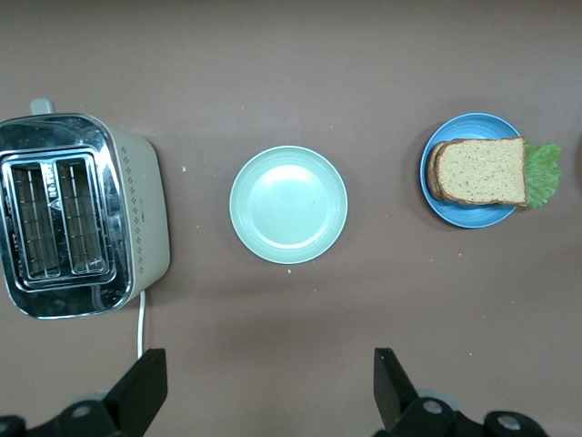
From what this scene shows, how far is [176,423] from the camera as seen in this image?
0.638 meters

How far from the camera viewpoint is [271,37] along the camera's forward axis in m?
0.589

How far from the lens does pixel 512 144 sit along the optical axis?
572mm

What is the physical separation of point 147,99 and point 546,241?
0.758 metres

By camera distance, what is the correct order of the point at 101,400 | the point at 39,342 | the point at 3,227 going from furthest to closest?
the point at 39,342
the point at 3,227
the point at 101,400

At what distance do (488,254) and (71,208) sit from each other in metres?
0.675

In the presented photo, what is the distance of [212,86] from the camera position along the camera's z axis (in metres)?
0.591

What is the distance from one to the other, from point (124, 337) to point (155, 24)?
1.761 ft

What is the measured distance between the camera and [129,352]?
621 mm

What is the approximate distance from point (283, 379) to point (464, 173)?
0.479 meters

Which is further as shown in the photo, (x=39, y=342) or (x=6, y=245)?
(x=39, y=342)

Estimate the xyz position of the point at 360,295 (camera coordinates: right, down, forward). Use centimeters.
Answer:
(12.0, 13.1, 63.6)

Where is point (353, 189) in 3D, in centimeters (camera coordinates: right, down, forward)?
(10.4, -5.8, 62.0)

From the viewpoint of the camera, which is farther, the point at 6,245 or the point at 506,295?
the point at 506,295

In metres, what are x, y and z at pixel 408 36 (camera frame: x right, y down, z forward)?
(0.197, -0.320, 0.602)

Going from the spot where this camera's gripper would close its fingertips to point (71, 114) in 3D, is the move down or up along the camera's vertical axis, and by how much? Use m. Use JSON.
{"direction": "up", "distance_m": 0.190}

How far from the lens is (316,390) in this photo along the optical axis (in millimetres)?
647

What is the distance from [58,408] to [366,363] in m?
0.558

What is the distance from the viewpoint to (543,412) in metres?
0.677

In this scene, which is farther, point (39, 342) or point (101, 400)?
point (39, 342)

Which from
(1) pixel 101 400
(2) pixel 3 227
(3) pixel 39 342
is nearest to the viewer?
(1) pixel 101 400

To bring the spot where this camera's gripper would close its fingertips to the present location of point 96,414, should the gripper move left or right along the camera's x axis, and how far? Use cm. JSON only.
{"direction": "left", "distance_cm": 4.7}

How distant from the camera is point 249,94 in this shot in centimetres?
59.5

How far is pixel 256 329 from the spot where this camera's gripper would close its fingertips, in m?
0.487

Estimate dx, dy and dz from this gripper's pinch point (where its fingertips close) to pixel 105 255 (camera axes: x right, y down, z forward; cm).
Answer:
(-21.8, -2.3, 26.0)

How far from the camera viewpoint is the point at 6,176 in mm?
409

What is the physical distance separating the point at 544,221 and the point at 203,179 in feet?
2.048
